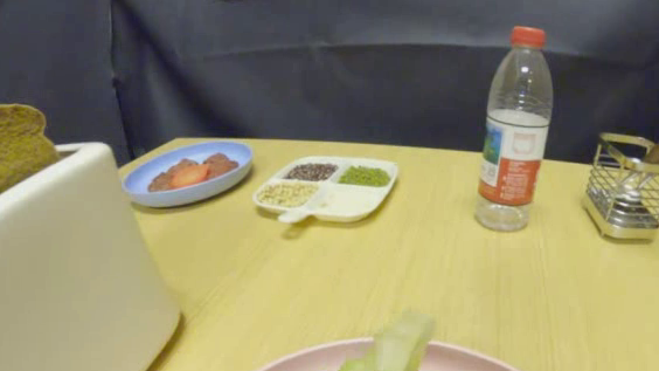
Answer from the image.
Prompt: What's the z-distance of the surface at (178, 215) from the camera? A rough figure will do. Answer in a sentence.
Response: I'd estimate 461 millimeters.

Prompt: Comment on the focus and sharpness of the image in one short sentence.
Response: The image is somewhat soft, with noticeable blur on the pale green item at the bottom.

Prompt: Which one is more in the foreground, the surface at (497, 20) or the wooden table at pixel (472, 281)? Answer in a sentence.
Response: That would be the wooden table at pixel (472, 281).

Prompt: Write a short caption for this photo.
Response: Food, a toaster and a bottle on a table

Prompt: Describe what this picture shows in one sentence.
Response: A light wooden table in front of a dark cloth backdrop holds a white toaster with bread sticking out, a blue dish of food, a white divided tray of beans or grains, a clear plastic bottle with a red cap, a metal wire holder and part of a pink plate with something pale green above it.

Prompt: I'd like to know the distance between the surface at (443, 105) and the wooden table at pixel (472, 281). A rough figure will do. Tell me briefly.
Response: Roughly 487 millimeters in a straight line.

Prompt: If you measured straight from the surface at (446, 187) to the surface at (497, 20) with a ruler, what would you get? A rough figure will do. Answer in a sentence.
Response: It's about 405 millimeters.

